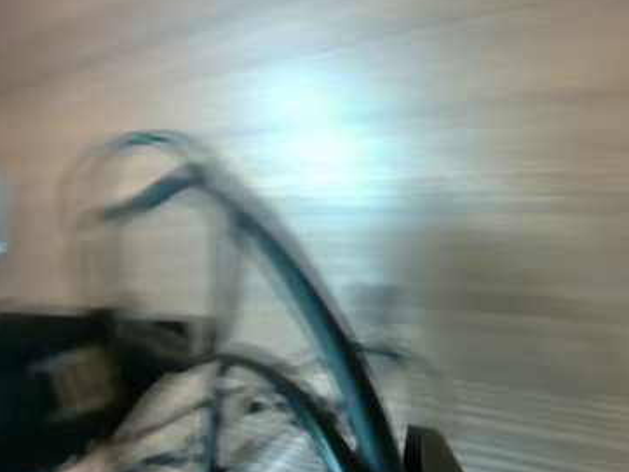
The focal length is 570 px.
Operator: Tell me how far into the scene the point at (544, 157) sits, measured from the camera. No need to be exact. Say it as you would aloud.
Robot: Thirty-three centimetres.
Operator: depth of the point at (371, 86)
No need to be exact. Say it as you would aloud.
Robot: Forty centimetres.
Operator: Which is further into the scene, the point at (27, 343) or the point at (605, 236)?
Robot: The point at (605, 236).
Operator: Guess how far the point at (279, 37) is from the lens. No need to be exact. Say it as you would aloud.
Robot: Forty-five centimetres.
Operator: Give the depth of the point at (260, 331) relative to the camera. No need to be exact. Say it as you would aloud.
Robot: Forty-six centimetres.
Operator: What's the range from the camera to the point at (236, 79)? No need to be exact. Say it as you would aloud.
Robot: Forty-eight centimetres.
Operator: If you measured straight from the point at (236, 79) to the point at (371, 86) with a ruler, what would you get? No need to be exact. Say it as you would aloud.
Robot: Thirteen centimetres.
